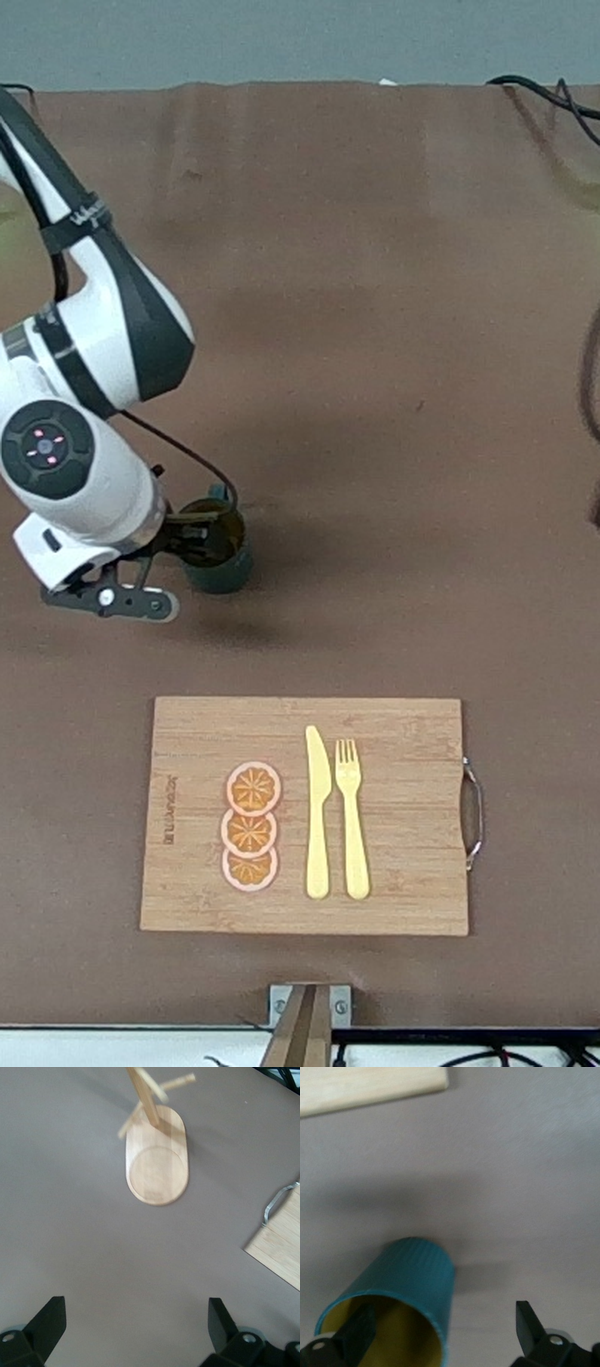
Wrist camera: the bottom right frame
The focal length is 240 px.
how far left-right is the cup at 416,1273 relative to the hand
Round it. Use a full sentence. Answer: In the left-right direction, the cup at 416,1273 is displaced from the claw by 0.02 m left.
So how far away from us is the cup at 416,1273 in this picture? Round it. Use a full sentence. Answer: The cup at 416,1273 appears at a camera distance of 0.16 m.
